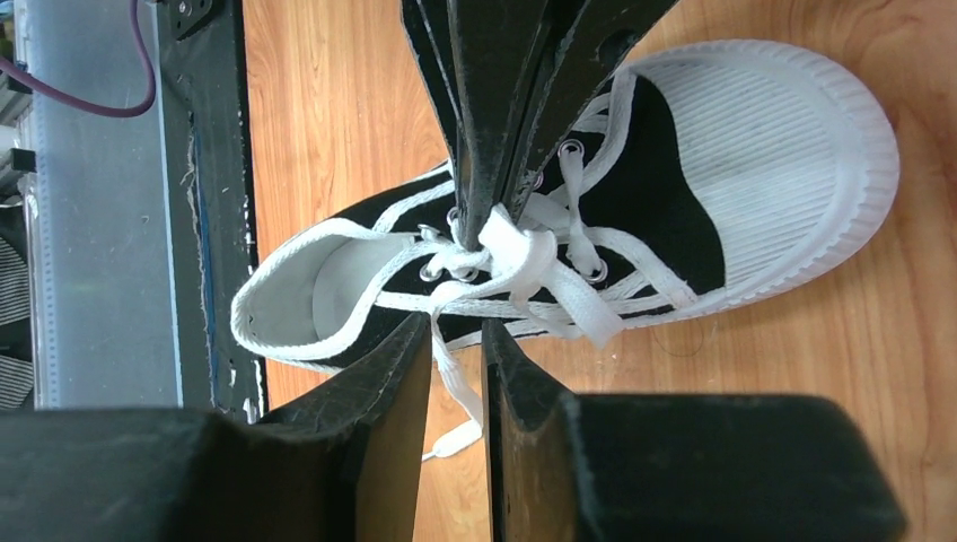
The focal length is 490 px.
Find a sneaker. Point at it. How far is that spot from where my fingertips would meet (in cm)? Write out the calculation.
Where the fingertips would meet: at (454, 327), depth ≈ 14.9 cm
Sneaker: at (716, 189), depth ≈ 14.0 cm
Ahead = object depth - fingertip depth = 14.0 - 14.9 = -0.9 cm
Right of the fingertips ≈ 7.6 cm
Down from the fingertips ≈ -4.1 cm
Distance = √(ahead² + right² + down²) = √((-0.9)² + 7.6² + (-4.1)²) = 8.7 cm
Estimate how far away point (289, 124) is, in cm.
33.1
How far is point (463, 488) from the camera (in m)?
0.247
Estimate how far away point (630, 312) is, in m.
0.153
